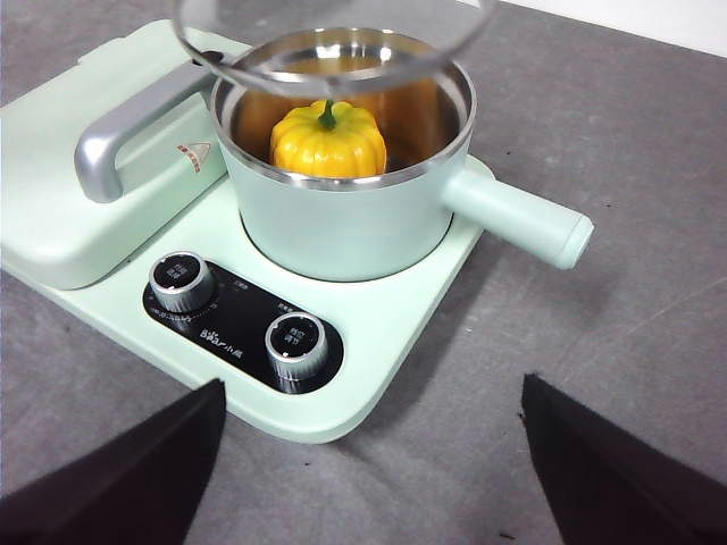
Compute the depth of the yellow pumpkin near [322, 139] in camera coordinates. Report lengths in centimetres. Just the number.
33.8

